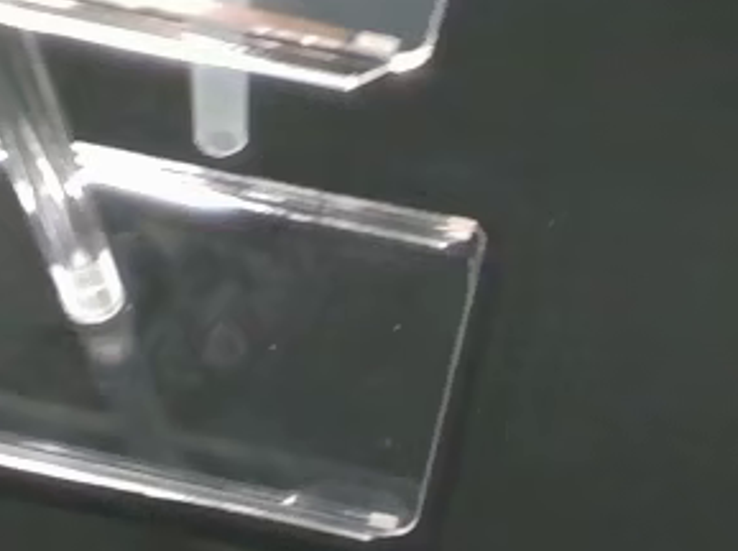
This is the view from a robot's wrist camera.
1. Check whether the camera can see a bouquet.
No
